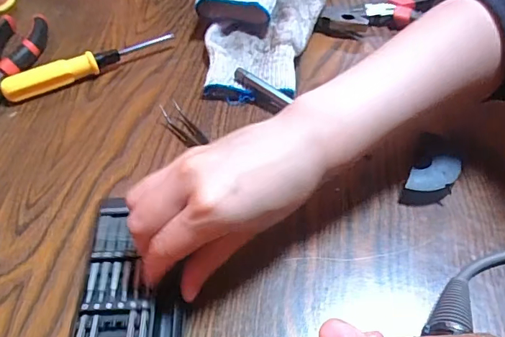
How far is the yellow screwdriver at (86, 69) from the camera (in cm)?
40.0
